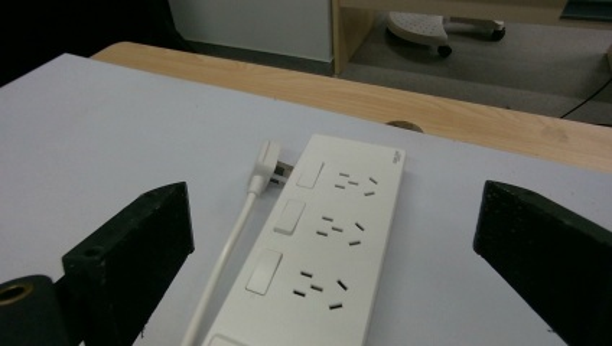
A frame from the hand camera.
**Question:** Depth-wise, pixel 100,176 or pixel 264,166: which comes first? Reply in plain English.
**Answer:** Of pixel 264,166 and pixel 100,176, the one nearer the lens is pixel 264,166.

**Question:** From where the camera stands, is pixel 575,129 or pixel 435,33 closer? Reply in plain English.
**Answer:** Of pixel 575,129 and pixel 435,33, the camera is closer to pixel 575,129.

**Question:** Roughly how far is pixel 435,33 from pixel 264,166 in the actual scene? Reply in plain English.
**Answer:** Pixel 264,166 lies at a distance from pixel 435,33 of about 166.5 centimeters.

